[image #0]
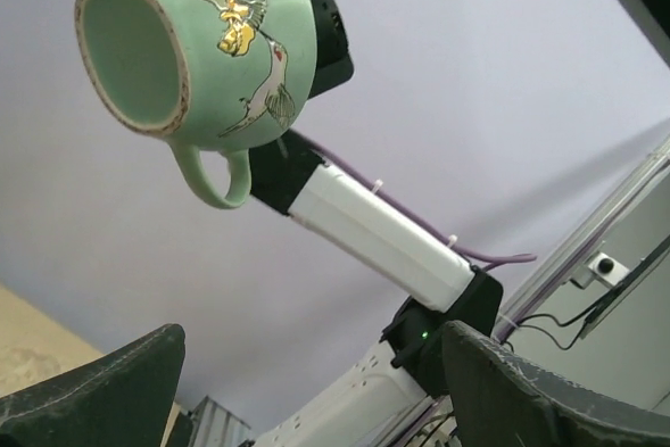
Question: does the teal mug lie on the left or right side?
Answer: left

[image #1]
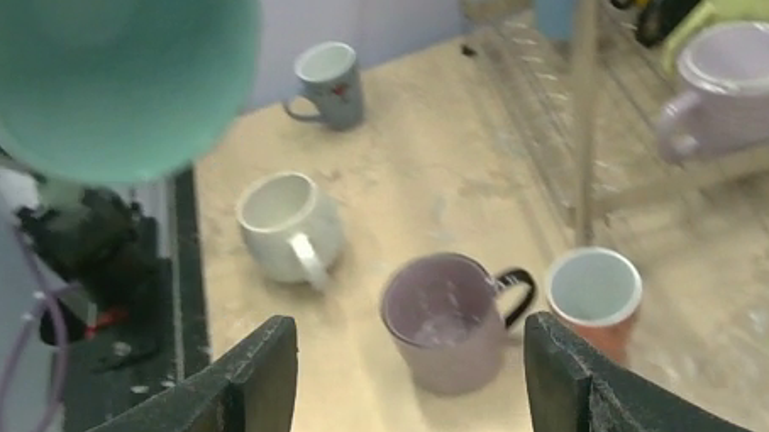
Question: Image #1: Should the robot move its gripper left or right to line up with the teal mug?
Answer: left

